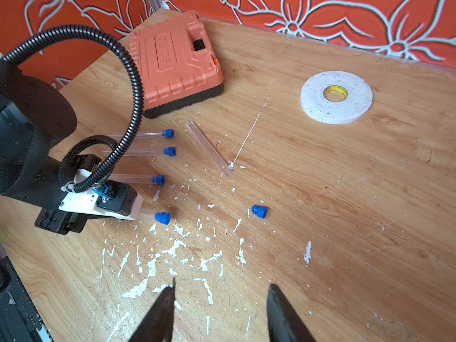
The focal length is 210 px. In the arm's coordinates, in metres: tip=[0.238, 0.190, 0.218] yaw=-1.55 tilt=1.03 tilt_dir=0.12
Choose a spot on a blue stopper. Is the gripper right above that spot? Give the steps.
Blue stopper: pixel (260, 210)
Going straight down, the gripper lands at: (250, 310)
Gap right in the image: about 0.023 m
Gap up in the image: about 0.119 m
Image right, in the arm's axes = (cos(yaw), sin(yaw)) = (cos(-1.55), sin(-1.55)) = (0.021, -1.000)
Image up, in the arm's axes = (-sin(yaw), cos(yaw)) = (1.000, 0.021)
Move = gap right * image right + gap up * image up = 0.023 * (0.021, -1.000) + 0.119 * (1.000, 0.021) = (0.119, -0.021) m
New position = tip + move = (0.238, 0.190) + (0.119, -0.021) = (0.357, 0.169) m
Distance to move = sqrt(0.119^2 + (-0.021)^2) = 0.121 m
Lined up (within 0.02 m)? 0.121 >= 0.02, so no
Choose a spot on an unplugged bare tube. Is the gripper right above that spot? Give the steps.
Unplugged bare tube: pixel (191, 125)
Going straight down, the gripper lands at: (250, 310)
Gap right in the image: about -0.099 m
Gap up in the image: about 0.303 m
Image right, in the arm's axes = (cos(yaw), sin(yaw)) = (cos(-1.55), sin(-1.55)) = (0.021, -1.000)
Image up, in the arm's axes = (-sin(yaw), cos(yaw)) = (1.000, 0.021)
Move = gap right * image right + gap up * image up = -0.099 * (0.021, -1.000) + 0.303 * (1.000, 0.021) = (0.301, 0.105) m
New position = tip + move = (0.238, 0.190) + (0.301, 0.105) = (0.539, 0.295) m
Distance to move = sqrt(0.301^2 + 0.105^2) = 0.319 m
Lined up (within 0.02 m)? 0.319 >= 0.02, so no
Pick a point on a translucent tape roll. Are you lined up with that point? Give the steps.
Translucent tape roll: pixel (326, 111)
Going straight down, the gripper lands at: (250, 310)
Gap right in the image: about 0.159 m
Gap up in the image: about 0.290 m
Image right, in the arm's axes = (cos(yaw), sin(yaw)) = (cos(-1.55), sin(-1.55)) = (0.021, -1.000)
Image up, in the arm's axes = (-sin(yaw), cos(yaw)) = (1.000, 0.021)
Move = gap right * image right + gap up * image up = 0.159 * (0.021, -1.000) + 0.290 * (1.000, 0.021) = (0.293, -0.153) m
New position = tip + move = (0.238, 0.190) + (0.293, -0.153) = (0.531, 0.037) m
Distance to move = sqrt(0.293^2 + (-0.153)^2) = 0.331 m
Lined up (within 0.02 m)? 0.331 >= 0.02, so no
